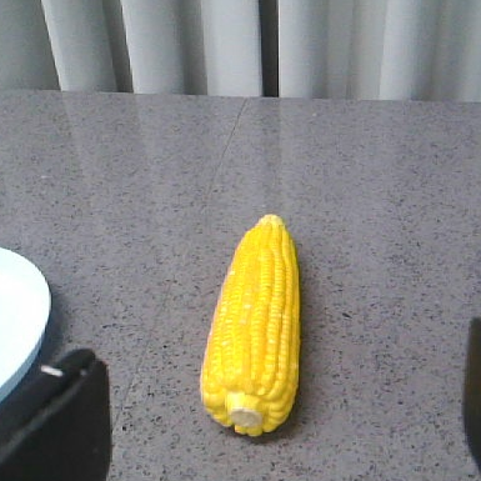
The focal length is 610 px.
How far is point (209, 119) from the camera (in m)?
0.654
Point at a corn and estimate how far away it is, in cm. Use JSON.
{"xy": [250, 366], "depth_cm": 30.9}
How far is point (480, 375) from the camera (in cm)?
11.0
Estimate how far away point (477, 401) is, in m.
0.112
